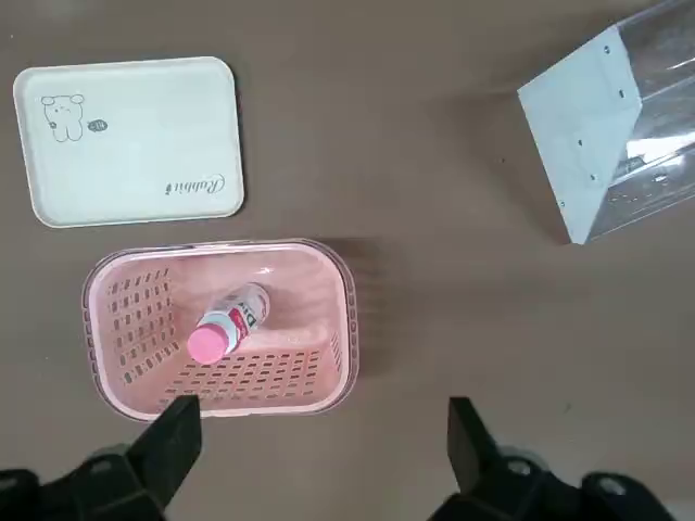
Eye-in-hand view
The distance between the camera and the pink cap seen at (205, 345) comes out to 432 mm.
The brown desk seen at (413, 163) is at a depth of 607 mm.
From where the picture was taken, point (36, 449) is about 665 mm away.
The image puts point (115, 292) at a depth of 486 mm.
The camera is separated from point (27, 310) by 635 mm.
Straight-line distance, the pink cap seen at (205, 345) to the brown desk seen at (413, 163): 375 mm.
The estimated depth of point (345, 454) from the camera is 669 mm.
